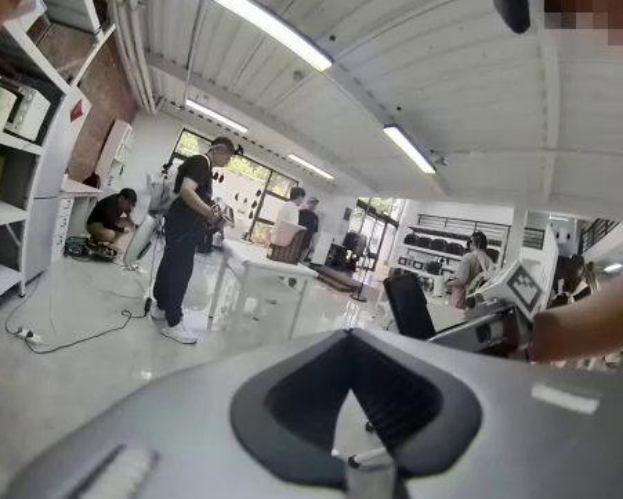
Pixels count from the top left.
(1) Could you estimate how far the spot at pixel (341, 278) is from the camera?
(a) 34.82 m
(b) 18.51 m
(c) 5.23 m
(d) 9.84 m
Solution: c
(2) Assess if the spot at pixel (399, 138) is at a larger distance from the camera than the spot at pixel (183, 260).
(a) Yes
(b) No
Solution: a
(3) Which object lies further away from the lens, the spot at pixel (170, 354) or the spot at pixel (346, 196)?
(a) the spot at pixel (170, 354)
(b) the spot at pixel (346, 196)
Solution: b
(4) Can you tell how far the spot at pixel (202, 170) is from the camera?
(a) 2.64 m
(b) 1.41 m
Solution: b
(5) What depth would a depth sensor at the camera report for the spot at pixel (274, 259)?
(a) 0.38 m
(b) 1.69 m
(c) 3.55 m
(d) 0.80 m
Solution: b
